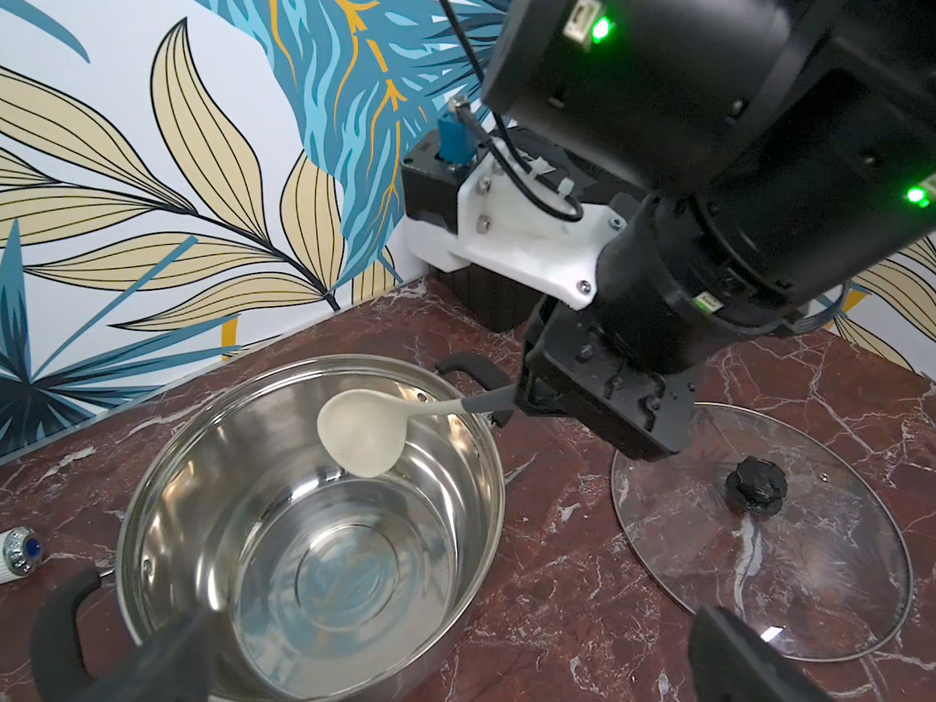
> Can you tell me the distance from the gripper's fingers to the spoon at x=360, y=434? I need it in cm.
Roughly 33.9 cm.
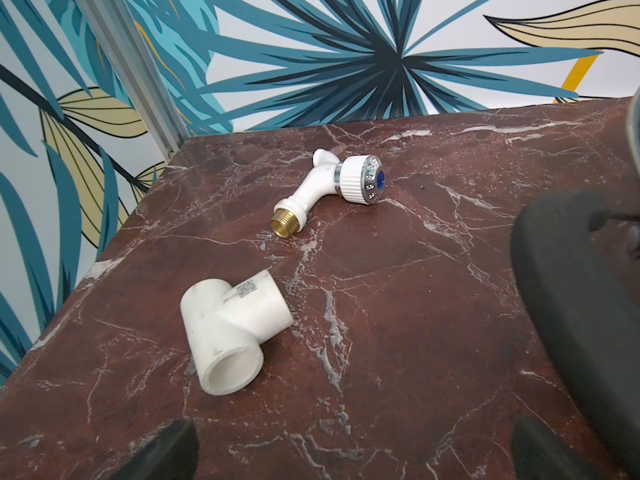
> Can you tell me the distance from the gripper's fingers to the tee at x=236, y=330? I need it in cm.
Roughly 11.2 cm.
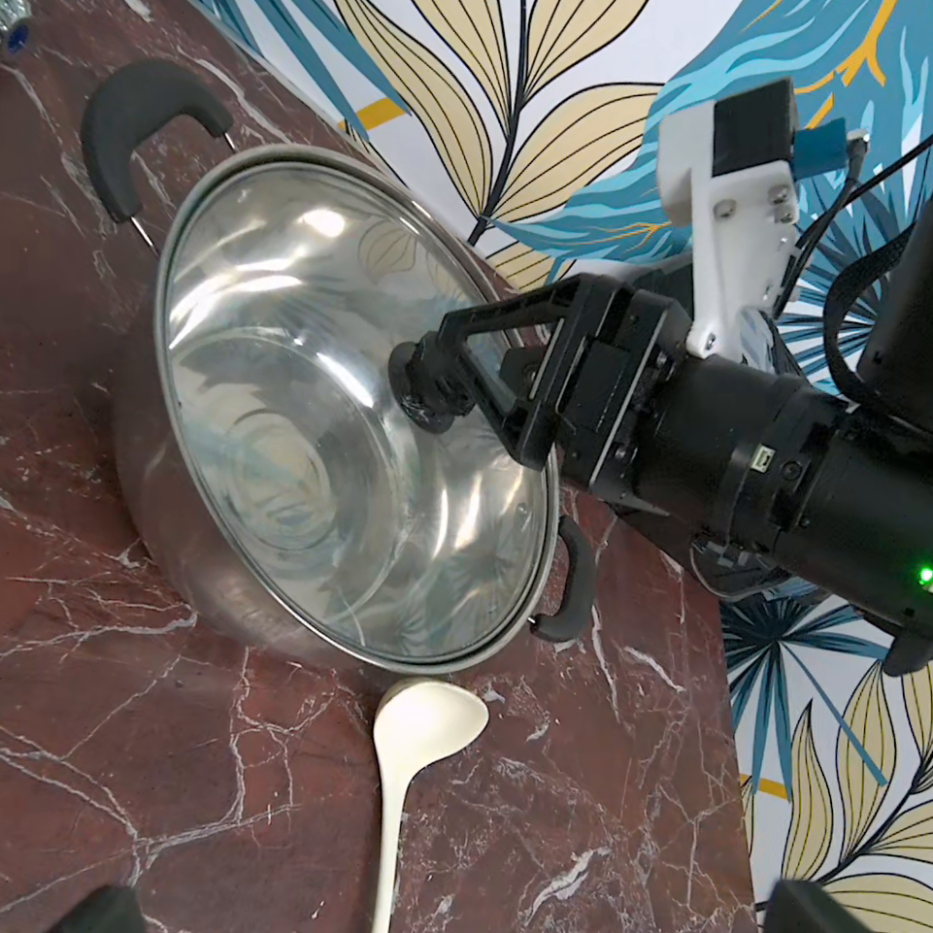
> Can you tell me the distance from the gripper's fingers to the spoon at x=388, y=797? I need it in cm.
Roughly 33.2 cm.
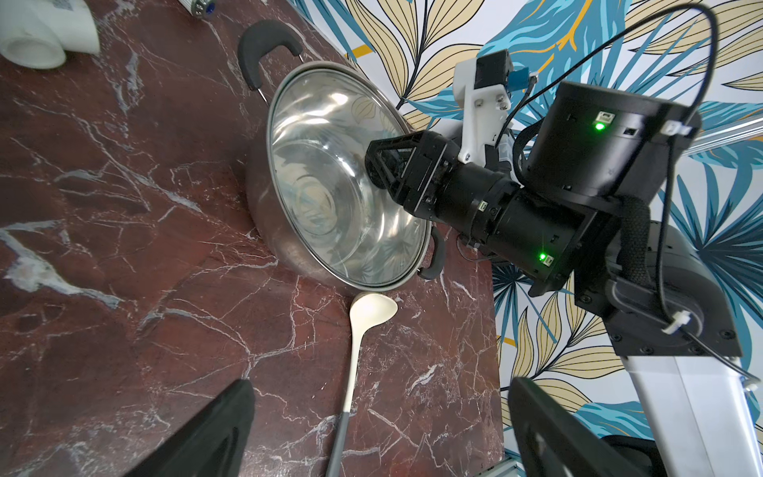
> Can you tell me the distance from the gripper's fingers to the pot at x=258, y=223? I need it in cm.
Roughly 24.1 cm.
